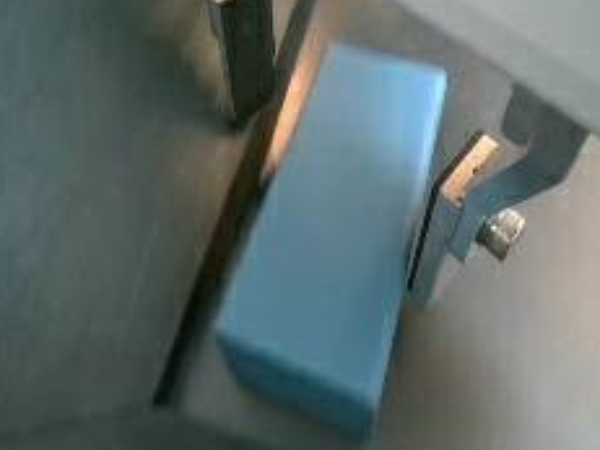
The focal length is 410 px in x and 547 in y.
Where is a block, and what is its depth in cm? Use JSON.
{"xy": [310, 310], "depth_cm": 11.7}
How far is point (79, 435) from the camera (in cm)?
11.0
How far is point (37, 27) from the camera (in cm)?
12.8
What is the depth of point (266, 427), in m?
0.134
